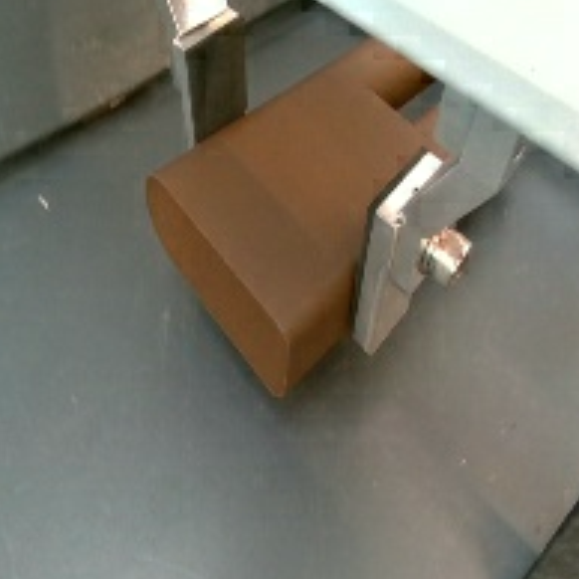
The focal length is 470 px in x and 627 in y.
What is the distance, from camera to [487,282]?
0.17 metres

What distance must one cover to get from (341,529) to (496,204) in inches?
4.99

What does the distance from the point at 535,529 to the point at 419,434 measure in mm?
36

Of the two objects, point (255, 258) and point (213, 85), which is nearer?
point (255, 258)

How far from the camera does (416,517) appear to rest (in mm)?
128

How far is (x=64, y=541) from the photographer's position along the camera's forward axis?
0.12 m

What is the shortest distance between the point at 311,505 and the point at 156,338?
0.07 metres

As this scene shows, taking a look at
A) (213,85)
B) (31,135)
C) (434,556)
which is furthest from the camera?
(31,135)

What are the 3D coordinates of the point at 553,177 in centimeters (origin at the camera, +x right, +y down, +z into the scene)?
(11.5, -3.6, 20.9)

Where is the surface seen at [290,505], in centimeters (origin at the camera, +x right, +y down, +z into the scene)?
(0.0, 4.5, 12.8)

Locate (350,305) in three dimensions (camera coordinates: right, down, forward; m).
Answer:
(0.017, 0.004, 0.131)

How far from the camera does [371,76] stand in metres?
0.17

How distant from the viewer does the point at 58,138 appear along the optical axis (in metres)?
0.20

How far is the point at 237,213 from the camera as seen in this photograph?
130 mm

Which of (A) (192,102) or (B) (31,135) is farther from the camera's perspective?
(B) (31,135)

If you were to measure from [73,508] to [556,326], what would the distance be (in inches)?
6.42

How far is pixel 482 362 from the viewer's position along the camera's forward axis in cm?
15.6

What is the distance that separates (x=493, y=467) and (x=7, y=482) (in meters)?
0.14

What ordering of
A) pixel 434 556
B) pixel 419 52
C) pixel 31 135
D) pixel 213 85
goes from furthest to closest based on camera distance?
pixel 31 135
pixel 213 85
pixel 434 556
pixel 419 52

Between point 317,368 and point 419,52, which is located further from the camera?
point 317,368

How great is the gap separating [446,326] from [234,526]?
0.09m

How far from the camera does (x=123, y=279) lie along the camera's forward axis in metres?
0.17

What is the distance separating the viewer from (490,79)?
0.07 metres
